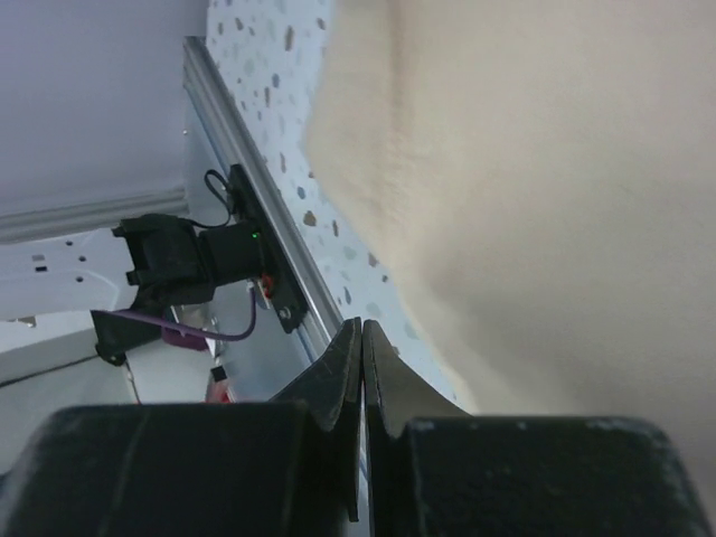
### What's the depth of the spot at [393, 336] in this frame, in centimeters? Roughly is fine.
33

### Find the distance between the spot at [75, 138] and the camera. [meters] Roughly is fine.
0.60

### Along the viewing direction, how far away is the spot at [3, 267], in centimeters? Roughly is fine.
34

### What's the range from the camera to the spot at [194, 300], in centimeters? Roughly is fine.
44

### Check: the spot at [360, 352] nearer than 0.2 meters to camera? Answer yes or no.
yes

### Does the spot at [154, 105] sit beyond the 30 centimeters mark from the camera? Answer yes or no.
yes

